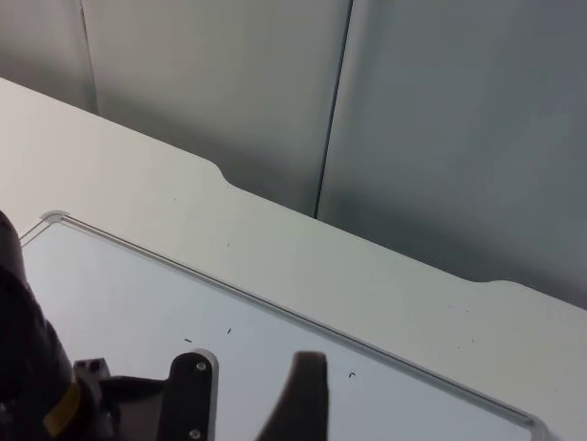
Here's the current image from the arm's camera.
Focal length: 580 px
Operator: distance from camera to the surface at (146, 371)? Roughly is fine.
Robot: 55 cm
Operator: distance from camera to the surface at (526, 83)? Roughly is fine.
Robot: 59 cm
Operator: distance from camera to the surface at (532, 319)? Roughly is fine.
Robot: 67 cm
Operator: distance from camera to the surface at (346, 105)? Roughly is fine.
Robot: 70 cm
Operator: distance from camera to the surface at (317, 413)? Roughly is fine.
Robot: 9 cm
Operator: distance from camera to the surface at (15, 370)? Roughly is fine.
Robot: 22 cm
